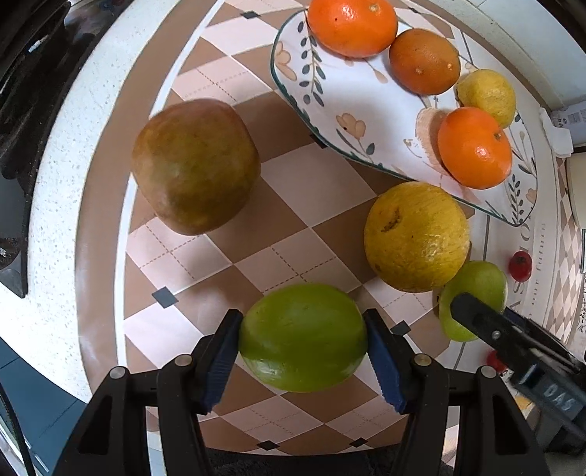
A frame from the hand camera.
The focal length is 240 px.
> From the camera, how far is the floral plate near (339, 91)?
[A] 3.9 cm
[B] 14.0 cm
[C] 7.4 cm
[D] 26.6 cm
B
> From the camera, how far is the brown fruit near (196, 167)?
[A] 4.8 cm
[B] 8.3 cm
B
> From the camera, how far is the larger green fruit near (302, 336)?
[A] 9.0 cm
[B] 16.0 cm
A
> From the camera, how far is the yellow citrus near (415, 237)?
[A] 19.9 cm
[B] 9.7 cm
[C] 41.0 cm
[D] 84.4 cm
B
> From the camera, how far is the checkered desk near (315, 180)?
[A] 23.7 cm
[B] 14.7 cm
B
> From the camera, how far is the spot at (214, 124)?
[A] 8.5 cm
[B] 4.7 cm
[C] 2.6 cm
A
